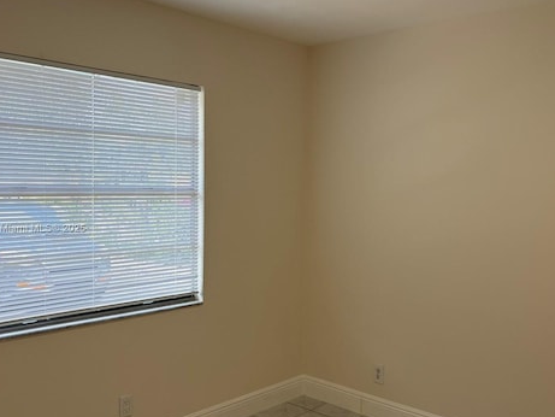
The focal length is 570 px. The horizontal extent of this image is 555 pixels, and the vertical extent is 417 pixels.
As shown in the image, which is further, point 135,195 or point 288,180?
point 288,180

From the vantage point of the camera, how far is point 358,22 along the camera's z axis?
11.4ft

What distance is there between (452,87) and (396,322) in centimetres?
152

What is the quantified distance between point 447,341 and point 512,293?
0.53m

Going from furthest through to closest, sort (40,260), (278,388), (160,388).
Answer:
(278,388), (160,388), (40,260)

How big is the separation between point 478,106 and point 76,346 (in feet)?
8.43

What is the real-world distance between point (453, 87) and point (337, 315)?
1.74m

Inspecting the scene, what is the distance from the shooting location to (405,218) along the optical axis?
11.8ft

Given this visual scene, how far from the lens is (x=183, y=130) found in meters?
3.45

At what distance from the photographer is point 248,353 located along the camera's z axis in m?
3.86

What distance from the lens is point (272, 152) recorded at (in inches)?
155

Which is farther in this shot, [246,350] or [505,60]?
[246,350]

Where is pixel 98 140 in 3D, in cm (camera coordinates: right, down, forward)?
(-93, -35, 306)

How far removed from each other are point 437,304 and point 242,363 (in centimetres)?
136

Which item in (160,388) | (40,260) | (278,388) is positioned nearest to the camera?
(40,260)

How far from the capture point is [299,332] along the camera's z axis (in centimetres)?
424

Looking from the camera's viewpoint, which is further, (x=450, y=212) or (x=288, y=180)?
(x=288, y=180)

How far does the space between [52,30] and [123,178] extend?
2.63 feet

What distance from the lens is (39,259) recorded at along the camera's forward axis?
2.85 meters

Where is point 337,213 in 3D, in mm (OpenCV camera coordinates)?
(427, 39, 4001)

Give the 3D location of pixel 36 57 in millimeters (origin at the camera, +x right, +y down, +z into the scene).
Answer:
(-1134, -712, 2804)

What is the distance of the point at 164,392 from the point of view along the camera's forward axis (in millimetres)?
3382

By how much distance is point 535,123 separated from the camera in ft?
9.93
